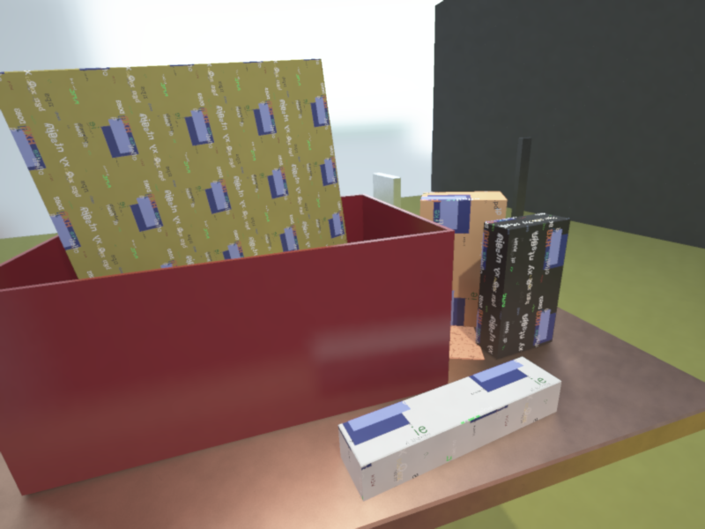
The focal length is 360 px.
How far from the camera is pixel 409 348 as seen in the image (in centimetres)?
35.3

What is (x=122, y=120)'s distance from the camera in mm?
302

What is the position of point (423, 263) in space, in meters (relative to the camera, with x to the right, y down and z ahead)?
(0.064, -0.001, 0.328)

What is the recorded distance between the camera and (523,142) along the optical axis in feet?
5.714

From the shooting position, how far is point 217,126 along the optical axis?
0.345 m

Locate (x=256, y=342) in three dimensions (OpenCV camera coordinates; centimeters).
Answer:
(-8.1, 6.6, 30.5)

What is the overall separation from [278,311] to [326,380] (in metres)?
0.085

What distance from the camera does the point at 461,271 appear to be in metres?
0.473

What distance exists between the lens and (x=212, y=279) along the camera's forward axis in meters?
0.278

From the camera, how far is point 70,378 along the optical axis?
0.270 meters

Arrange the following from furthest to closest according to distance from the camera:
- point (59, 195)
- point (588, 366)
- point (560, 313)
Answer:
point (560, 313) → point (588, 366) → point (59, 195)

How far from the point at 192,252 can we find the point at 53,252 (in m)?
0.152

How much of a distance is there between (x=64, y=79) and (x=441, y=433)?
39.7 centimetres

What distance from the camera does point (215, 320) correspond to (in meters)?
0.289

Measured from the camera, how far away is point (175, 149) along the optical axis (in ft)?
1.082

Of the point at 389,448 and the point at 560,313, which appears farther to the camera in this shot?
the point at 560,313

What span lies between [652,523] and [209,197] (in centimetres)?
118.1

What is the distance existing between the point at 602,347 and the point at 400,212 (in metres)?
0.294

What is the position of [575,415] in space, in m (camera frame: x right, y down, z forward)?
(0.209, 0.141, 0.338)

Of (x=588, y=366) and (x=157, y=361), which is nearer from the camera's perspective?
(x=157, y=361)

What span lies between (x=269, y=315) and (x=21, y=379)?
0.179 meters

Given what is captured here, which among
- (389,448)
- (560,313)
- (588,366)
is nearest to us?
(389,448)
